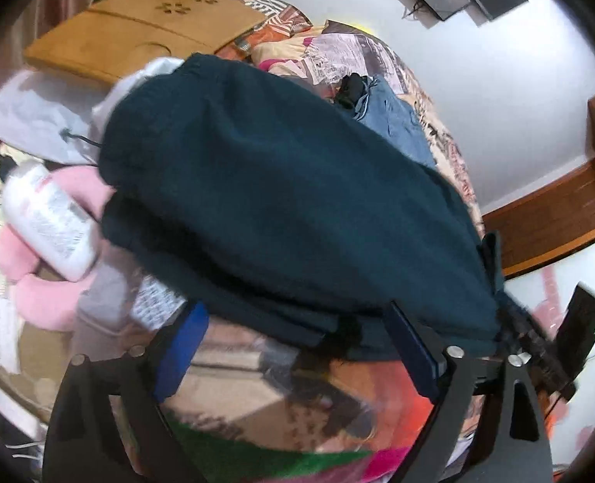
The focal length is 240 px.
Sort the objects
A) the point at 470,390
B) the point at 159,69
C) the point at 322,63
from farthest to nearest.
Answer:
the point at 322,63 > the point at 159,69 > the point at 470,390

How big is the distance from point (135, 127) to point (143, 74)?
183mm

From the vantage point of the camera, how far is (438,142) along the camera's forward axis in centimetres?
58.7

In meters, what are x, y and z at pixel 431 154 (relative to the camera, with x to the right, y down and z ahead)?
(0.286, -0.185, 0.426)

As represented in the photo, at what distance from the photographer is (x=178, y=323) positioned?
0.274 feet

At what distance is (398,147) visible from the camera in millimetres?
338

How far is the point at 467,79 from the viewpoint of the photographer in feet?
3.290

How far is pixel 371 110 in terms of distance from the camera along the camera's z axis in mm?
341

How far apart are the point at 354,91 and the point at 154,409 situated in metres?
0.476

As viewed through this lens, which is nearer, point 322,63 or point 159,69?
point 159,69

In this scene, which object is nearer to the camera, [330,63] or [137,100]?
[137,100]

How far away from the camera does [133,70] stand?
0.192 m

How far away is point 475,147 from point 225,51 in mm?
2015

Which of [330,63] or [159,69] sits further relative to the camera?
[330,63]

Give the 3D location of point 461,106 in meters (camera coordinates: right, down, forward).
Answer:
(1.192, -0.978, 1.206)

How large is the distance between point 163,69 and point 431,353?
34.9cm

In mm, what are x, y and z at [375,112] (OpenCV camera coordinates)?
(134, -219, 347)

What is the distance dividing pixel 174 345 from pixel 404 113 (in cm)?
57.7

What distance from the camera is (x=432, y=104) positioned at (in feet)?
2.166

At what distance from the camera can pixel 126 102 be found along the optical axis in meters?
0.081

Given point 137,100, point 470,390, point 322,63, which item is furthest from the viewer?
point 322,63

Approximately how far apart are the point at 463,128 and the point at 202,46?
189.8 cm

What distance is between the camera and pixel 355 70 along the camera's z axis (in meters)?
0.458
